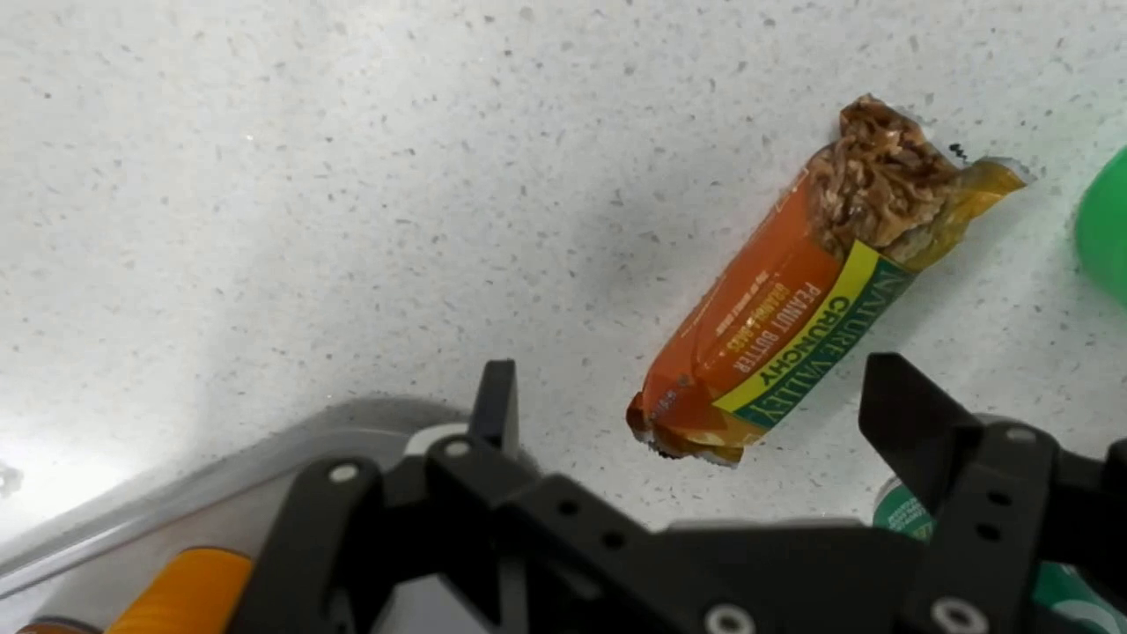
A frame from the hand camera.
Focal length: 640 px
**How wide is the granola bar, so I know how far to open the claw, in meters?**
0.04 meters

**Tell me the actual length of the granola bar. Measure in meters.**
0.12 meters

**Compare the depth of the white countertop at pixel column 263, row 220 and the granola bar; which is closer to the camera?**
the granola bar

